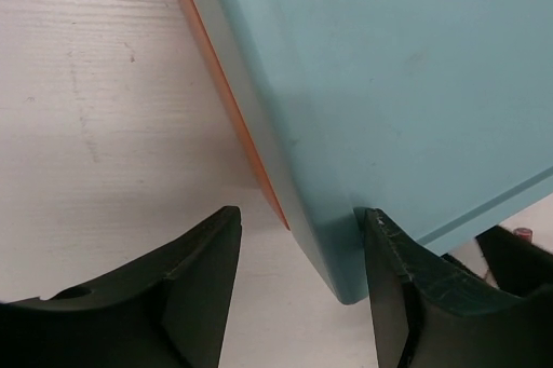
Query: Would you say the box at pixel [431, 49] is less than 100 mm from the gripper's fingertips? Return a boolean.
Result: true
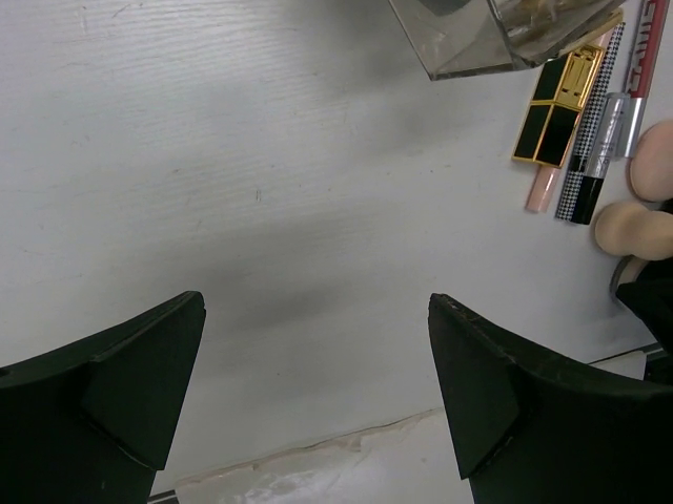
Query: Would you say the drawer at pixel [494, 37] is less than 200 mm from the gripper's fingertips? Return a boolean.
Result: true
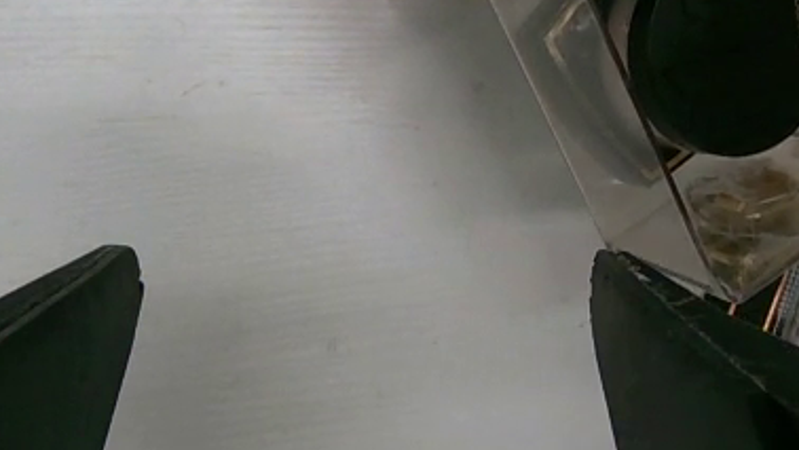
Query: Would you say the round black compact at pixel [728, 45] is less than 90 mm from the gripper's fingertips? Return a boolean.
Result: false
